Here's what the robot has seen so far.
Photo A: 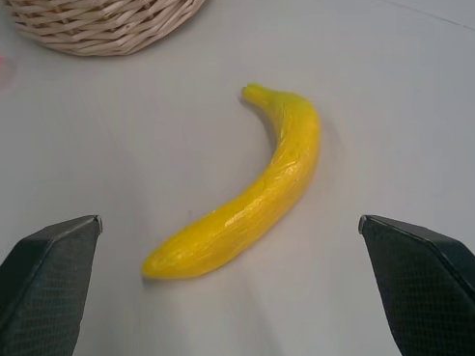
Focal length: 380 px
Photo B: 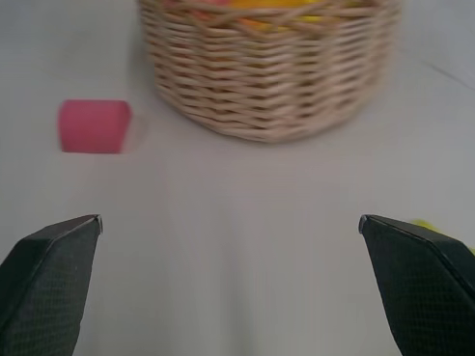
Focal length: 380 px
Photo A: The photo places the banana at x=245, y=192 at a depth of 20.0 centimeters.
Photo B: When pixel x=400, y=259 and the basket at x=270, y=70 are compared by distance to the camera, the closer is pixel x=400, y=259.
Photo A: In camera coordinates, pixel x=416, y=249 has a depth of 7.9 centimeters.
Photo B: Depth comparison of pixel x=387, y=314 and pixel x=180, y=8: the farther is pixel x=180, y=8.
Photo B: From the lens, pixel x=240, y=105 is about 25.4 centimeters away.
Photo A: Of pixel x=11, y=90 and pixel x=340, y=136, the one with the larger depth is pixel x=11, y=90.
